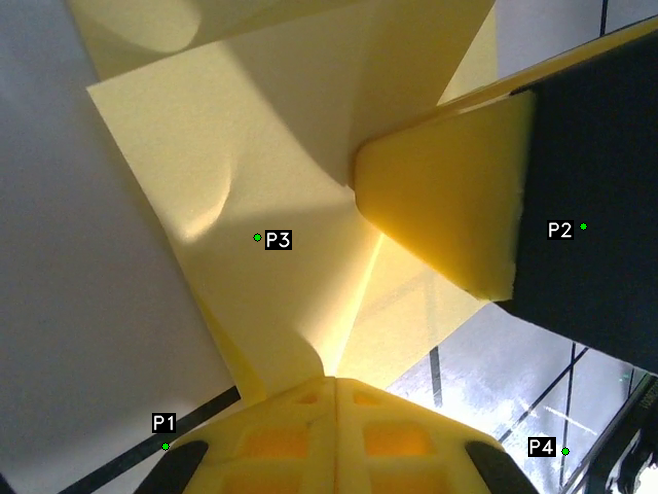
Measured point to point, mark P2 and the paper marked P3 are 55mm apart.
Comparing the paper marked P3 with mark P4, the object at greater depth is mark P4.
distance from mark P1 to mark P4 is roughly 244mm
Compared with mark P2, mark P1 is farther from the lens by 21mm.
